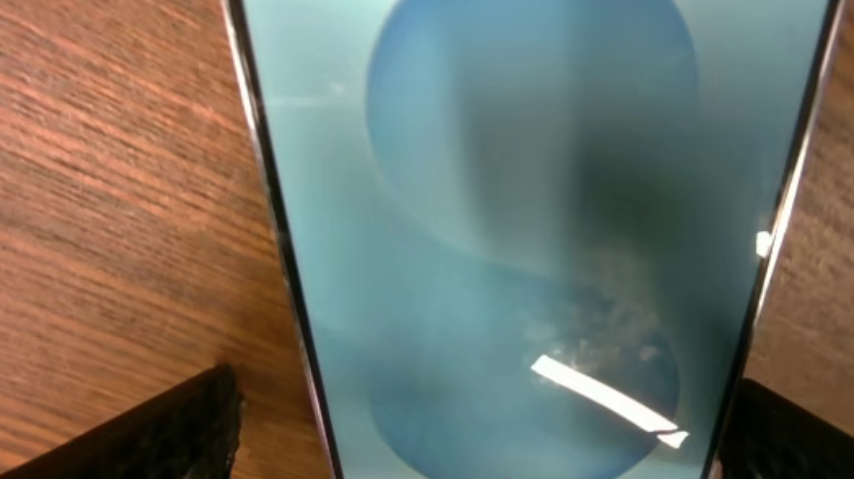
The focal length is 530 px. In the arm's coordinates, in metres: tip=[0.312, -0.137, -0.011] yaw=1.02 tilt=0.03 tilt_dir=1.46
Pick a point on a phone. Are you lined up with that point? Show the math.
Phone: pixel (530, 83)
Going straight down, the gripper lands at: (481, 402)
Offset right in the picture ~ 0.006 m
Offset up in the picture ~ 0.058 m
Picture right, in the arm's axes = (cos(yaw), sin(yaw)) = (cos(1.02), sin(1.02)) = (0.523, 0.852)
Picture up, in the arm's axes = (-sin(yaw), cos(yaw)) = (-0.852, 0.523)
Move = offset right * picture right + offset up * picture up = 0.006 * (0.523, 0.852) + 0.058 * (-0.852, 0.523) = (-0.046, 0.035) m
New position = tip + move = (0.312, -0.137) + (-0.046, 0.035) = (0.266, -0.102) m
Distance to move = sqrt((-0.046)**2 + 0.035**2) = 0.058 m
Lined up (within 0.02 m)? 0.058 >= 0.02, so no
